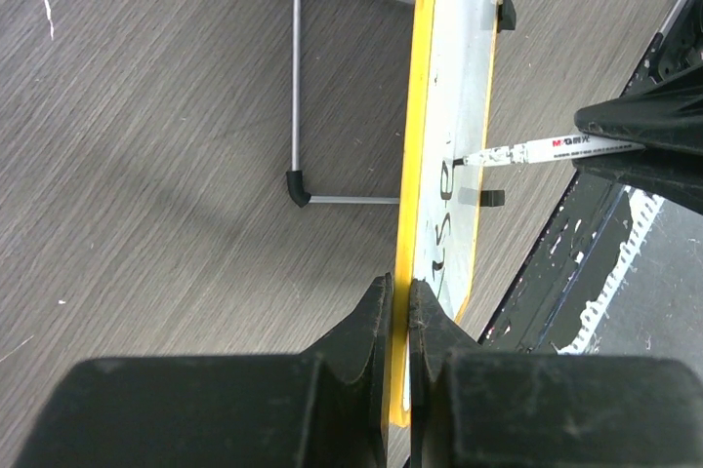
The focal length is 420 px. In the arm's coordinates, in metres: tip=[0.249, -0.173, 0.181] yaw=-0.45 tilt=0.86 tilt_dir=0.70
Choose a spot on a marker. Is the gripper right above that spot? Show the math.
Marker: pixel (573, 146)
Where the gripper would land: (300, 238)
Offset right in the image ≈ 0.081 m
Offset up in the image ≈ 0.053 m
Image right, in the arm's axes = (cos(yaw), sin(yaw)) = (cos(-0.45), sin(-0.45)) = (0.900, -0.435)
Image up, in the arm's axes = (-sin(yaw), cos(yaw)) = (0.435, 0.900)
Move = offset right · image right + offset up · image up = 0.081 · (0.900, -0.435) + 0.053 · (0.435, 0.900) = (0.096, 0.012) m
Goal = tip + move = (0.249, -0.173) + (0.096, 0.012) = (0.345, -0.161) m
Distance to move = √(0.096² + 0.012²) = 0.097 m
Lined up (within 0.02 m)? 0.097 ≥ 0.02, so no
